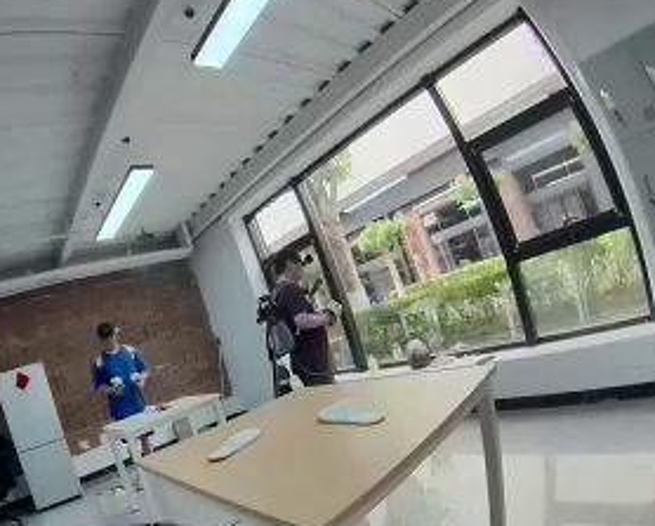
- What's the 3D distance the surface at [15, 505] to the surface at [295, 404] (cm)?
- 329.9 cm.
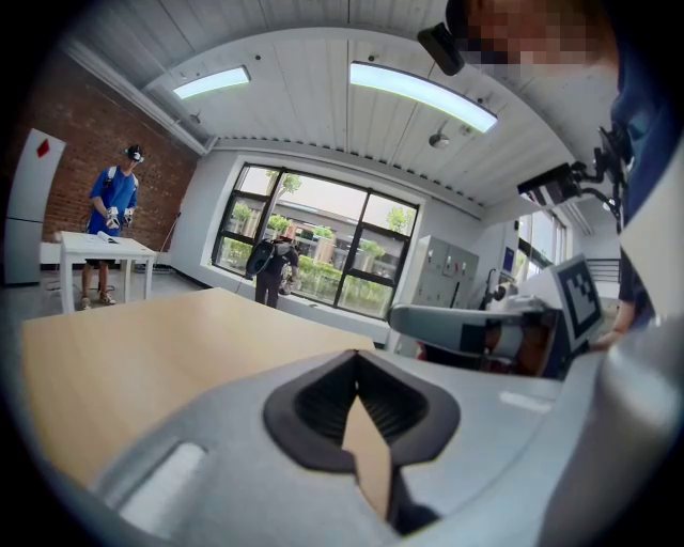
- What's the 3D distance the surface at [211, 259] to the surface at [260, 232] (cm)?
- 114.1 cm.
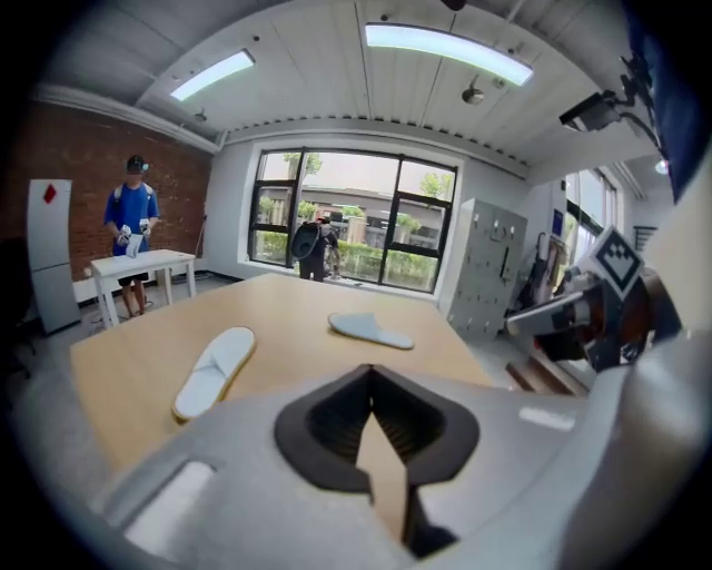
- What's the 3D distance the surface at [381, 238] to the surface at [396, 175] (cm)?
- 102.6 cm.
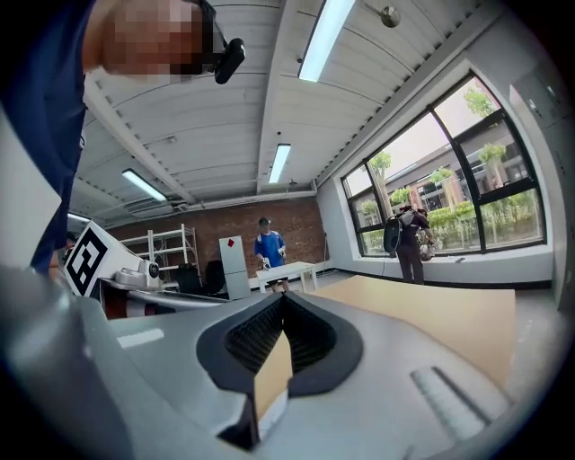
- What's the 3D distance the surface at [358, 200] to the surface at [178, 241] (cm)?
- 472.8 cm.
